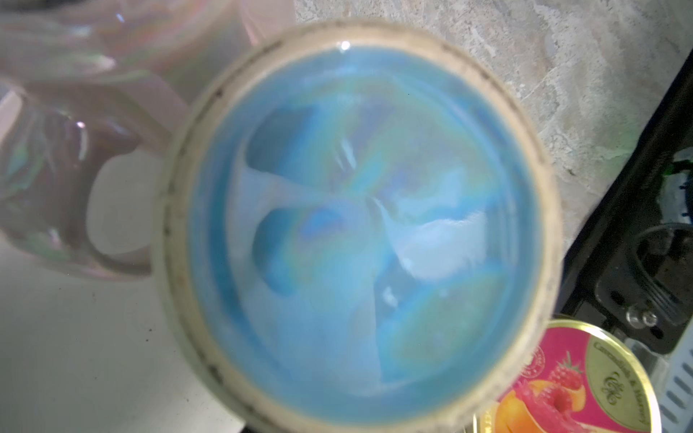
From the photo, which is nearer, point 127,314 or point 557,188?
point 127,314

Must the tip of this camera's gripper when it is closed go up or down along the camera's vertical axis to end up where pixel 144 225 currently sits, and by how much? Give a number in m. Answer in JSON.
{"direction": "up", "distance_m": 0.050}

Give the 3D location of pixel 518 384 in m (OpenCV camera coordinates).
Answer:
(0.090, 0.076, 0.123)

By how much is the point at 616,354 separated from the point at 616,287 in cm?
5.7

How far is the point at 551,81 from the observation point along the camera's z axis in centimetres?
17.7

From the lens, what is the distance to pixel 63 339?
14.4 cm

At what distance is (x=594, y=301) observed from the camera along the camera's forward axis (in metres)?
0.162

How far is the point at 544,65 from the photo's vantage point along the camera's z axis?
6.97 inches

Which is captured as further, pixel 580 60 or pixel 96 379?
pixel 580 60

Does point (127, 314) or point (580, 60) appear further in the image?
point (580, 60)

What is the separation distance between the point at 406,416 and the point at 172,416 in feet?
0.571

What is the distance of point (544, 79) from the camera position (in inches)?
6.95

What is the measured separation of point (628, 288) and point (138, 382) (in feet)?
1.033

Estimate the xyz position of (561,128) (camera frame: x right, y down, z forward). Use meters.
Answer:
(0.159, -0.064, 0.176)

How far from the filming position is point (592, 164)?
176 millimetres

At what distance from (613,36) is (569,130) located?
0.078 m

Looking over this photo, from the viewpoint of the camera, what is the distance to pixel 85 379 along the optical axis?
0.144 metres

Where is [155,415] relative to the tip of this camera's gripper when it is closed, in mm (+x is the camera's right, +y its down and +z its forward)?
(-111, 57, 51)

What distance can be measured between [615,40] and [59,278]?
0.408 metres

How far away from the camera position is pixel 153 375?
0.480 feet

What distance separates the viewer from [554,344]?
0.411 ft

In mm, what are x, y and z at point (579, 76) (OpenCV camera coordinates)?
(175, -101, 178)

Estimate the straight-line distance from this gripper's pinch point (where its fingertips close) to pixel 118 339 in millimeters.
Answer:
144

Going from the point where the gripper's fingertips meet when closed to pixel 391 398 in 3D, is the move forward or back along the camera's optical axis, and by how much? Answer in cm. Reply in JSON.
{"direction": "back", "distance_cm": 5.4}

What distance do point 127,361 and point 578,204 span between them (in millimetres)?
313
